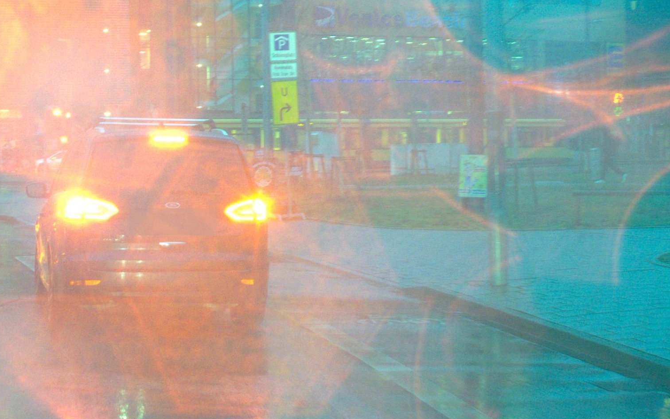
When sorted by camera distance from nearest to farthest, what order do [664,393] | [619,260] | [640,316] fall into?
[664,393], [640,316], [619,260]

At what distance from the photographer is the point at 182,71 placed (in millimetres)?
30536

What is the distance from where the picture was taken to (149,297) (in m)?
11.8

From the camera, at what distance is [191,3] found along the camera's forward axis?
99.9 ft

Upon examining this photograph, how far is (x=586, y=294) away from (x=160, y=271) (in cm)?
492

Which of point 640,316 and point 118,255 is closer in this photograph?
point 118,255

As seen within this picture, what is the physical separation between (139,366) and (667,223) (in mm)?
16400

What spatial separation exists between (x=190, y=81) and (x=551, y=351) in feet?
63.0

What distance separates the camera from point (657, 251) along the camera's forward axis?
63.3 ft

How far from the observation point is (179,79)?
100ft

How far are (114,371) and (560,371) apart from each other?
342 centimetres

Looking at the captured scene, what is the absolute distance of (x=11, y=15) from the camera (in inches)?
2063

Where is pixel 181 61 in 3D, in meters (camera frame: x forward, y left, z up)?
(30.57, 3.11, 2.96)

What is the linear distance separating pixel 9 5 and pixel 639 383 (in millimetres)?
44733

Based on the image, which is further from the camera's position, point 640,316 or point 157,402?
point 640,316

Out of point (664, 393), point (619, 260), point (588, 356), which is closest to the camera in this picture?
point (664, 393)

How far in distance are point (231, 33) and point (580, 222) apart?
8369 millimetres

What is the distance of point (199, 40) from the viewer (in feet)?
100

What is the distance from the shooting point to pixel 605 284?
51.1 ft

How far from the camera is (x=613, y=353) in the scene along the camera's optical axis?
1144 centimetres

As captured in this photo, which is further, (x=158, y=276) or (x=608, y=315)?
(x=608, y=315)

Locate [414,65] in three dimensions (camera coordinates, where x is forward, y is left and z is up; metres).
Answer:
(30.67, -1.62, 2.89)

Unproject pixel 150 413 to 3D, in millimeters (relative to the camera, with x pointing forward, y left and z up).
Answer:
(11805, 1436, -1572)
